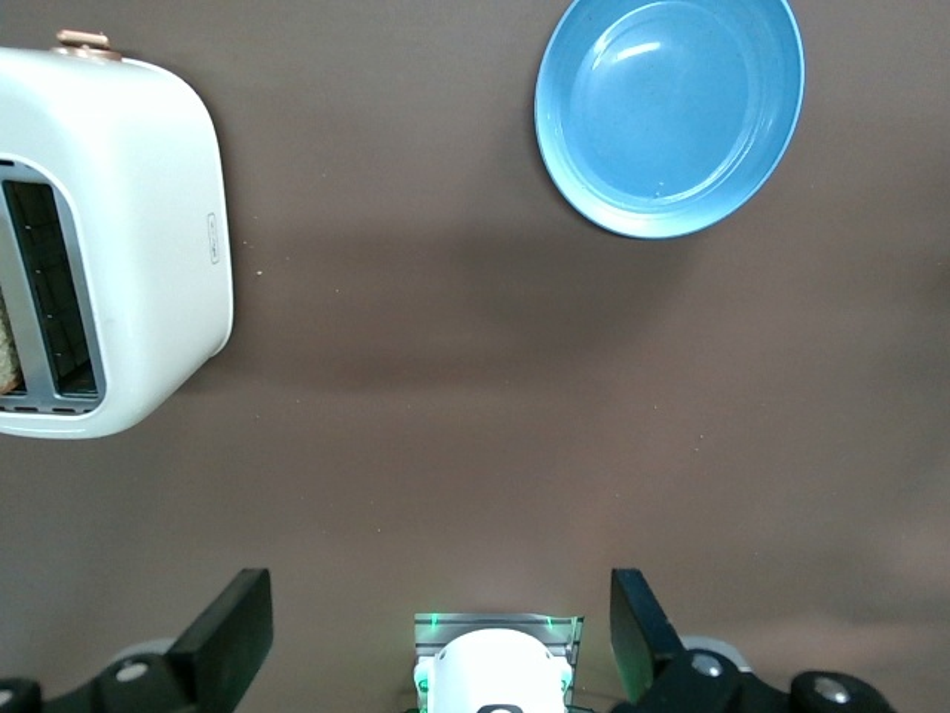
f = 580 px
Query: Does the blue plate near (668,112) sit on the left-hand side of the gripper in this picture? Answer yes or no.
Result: no
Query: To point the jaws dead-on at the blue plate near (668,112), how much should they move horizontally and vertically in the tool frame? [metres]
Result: 0.155 metres to the right, then 0.230 metres up
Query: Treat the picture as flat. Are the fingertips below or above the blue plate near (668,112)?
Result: below
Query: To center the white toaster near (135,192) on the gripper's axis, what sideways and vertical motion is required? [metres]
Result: 0.187 metres to the left, then 0.145 metres up
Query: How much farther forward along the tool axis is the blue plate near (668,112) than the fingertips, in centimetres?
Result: 29.8 centimetres
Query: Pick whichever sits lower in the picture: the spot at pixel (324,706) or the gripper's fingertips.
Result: the spot at pixel (324,706)
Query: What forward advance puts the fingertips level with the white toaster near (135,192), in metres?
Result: 0.174 metres
